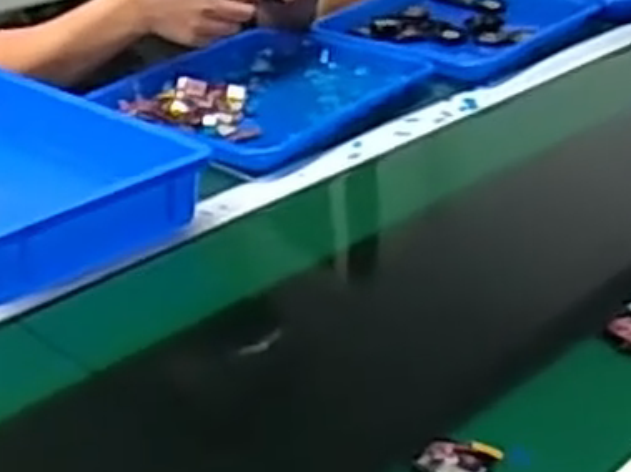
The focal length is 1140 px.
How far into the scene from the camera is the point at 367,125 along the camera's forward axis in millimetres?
1139

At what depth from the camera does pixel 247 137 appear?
112.9 centimetres

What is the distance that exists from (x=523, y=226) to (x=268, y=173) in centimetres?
107.1

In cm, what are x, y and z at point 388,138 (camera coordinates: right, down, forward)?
(7.1, -9.5, 113.0)

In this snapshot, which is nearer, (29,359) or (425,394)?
(29,359)

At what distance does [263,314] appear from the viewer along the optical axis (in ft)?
5.54

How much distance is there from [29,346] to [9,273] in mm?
58

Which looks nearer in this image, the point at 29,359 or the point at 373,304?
the point at 29,359

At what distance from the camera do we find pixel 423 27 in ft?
4.60

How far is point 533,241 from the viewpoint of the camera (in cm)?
200.2

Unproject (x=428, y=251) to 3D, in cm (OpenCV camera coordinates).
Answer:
(22.0, 3.1, 224.8)

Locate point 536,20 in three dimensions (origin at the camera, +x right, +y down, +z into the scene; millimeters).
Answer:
(272, -266, 1440)

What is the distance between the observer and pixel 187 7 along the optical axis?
112.8cm

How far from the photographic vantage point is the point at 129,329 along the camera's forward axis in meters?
0.82

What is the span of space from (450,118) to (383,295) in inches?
48.97

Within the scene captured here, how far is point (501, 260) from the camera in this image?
2.07 m

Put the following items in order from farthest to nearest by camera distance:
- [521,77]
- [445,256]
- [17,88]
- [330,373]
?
[330,373] → [445,256] → [521,77] → [17,88]

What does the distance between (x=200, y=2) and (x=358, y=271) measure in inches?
54.49

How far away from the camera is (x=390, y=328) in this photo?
2.37m

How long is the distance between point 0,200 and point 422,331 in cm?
127.1

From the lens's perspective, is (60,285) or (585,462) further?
(60,285)

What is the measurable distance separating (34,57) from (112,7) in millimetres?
95

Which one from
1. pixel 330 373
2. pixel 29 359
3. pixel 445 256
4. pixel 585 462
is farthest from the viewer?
pixel 330 373
